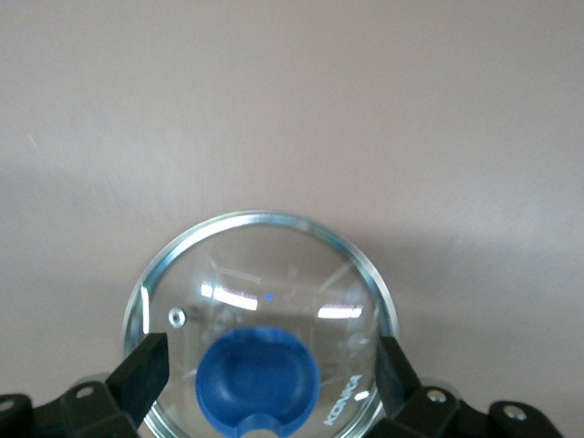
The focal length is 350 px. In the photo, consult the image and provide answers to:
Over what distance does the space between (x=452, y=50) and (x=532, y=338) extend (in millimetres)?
199

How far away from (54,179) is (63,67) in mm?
70

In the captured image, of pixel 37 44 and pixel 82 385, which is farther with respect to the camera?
pixel 37 44

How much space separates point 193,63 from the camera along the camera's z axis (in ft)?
0.72

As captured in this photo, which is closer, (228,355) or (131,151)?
(228,355)

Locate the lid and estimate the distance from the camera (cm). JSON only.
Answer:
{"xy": [260, 319], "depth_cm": 22.7}

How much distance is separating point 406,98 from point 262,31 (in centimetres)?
10.1

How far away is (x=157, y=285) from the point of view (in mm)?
223

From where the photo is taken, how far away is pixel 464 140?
9.07 inches

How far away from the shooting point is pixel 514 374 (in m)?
0.24

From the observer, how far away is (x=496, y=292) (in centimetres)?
23.4

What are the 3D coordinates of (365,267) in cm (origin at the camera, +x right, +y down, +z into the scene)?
(4.5, 2.9, 22.8)

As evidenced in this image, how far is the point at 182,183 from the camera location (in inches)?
8.77

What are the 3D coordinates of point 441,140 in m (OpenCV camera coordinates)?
(0.095, -0.053, 0.230)

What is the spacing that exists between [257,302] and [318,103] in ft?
0.44

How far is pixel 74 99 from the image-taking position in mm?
218

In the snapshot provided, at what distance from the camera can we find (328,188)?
0.23 m
